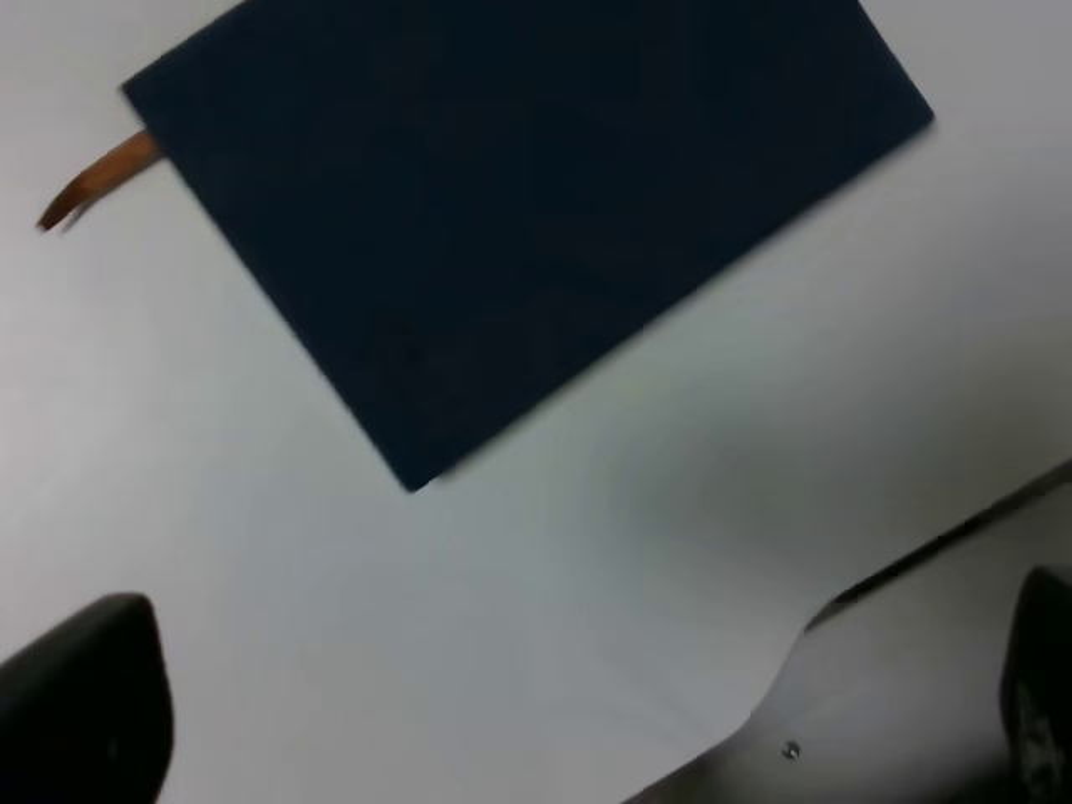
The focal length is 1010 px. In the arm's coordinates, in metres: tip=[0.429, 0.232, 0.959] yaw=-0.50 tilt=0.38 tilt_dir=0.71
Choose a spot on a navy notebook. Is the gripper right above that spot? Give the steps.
Navy notebook: at (518, 203)
Going straight down, the gripper lands at: (459, 468)
Gap right in the image: about 0.020 m
Gap up in the image: about 0.087 m
Image right, in the arm's axes = (cos(yaw), sin(yaw)) = (cos(-0.50), sin(-0.50)) = (0.878, -0.479)
Image up, in the arm's axes = (-sin(yaw), cos(yaw)) = (0.479, 0.878)
Move = gap right * image right + gap up * image up = 0.020 * (0.878, -0.479) + 0.087 * (0.479, 0.878) = (0.059, 0.067) m
Target = tip + move = (0.429, 0.232) + (0.059, 0.067) = (0.488, 0.299) m
Length of the move = sqrt(0.059^2 + 0.067^2) = 0.089 m
Lined up (within 0.02 m)? 0.089 >= 0.02, so no
